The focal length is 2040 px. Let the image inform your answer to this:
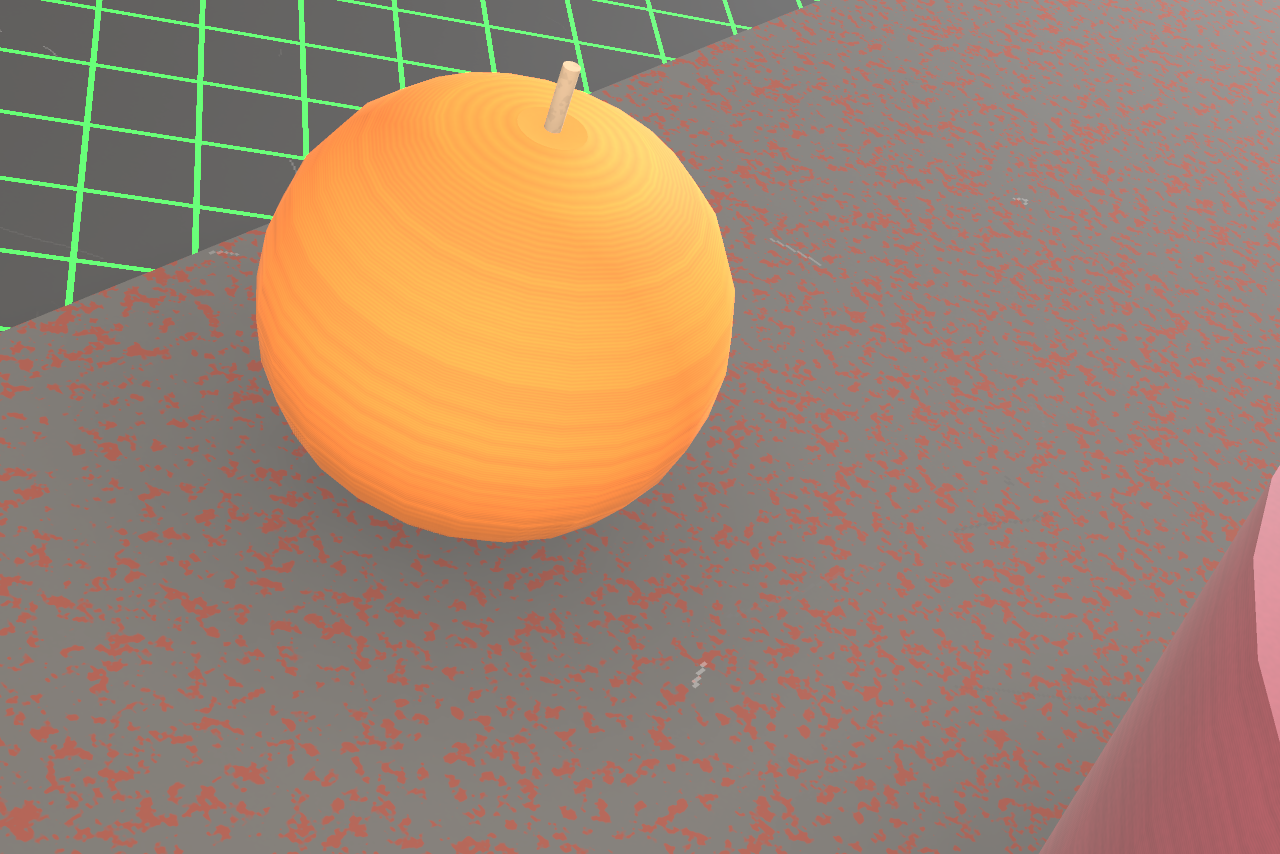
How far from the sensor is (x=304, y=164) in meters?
0.290

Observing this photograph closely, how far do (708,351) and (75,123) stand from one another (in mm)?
140

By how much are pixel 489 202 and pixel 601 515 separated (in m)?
0.051

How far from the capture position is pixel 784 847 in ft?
0.928

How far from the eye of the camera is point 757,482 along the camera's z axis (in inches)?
13.38

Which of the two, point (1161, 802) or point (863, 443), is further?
point (863, 443)

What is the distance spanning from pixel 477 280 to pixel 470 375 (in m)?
0.013

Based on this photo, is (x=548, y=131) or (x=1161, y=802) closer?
(x=1161, y=802)

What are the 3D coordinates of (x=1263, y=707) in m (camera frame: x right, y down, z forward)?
(0.057, 0.026, 0.187)

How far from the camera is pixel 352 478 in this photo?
285 mm

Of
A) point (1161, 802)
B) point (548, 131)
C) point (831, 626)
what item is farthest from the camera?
point (831, 626)

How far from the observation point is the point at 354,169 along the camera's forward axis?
0.277 meters

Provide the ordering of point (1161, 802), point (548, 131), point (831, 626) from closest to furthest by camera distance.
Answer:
1. point (1161, 802)
2. point (548, 131)
3. point (831, 626)

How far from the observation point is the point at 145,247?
342 mm

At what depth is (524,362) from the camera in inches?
10.55

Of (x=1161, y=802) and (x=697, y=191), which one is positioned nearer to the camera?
(x=1161, y=802)

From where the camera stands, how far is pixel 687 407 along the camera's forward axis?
0.286 metres

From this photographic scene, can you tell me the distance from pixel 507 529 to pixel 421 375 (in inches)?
1.19

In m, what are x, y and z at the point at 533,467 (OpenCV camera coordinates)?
(-0.014, 0.005, 0.276)

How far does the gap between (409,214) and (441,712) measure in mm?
69

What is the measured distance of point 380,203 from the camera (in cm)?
27.2

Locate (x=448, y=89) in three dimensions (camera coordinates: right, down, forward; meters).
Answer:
(-0.027, -0.047, 0.286)

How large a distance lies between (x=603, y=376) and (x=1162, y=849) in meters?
0.103
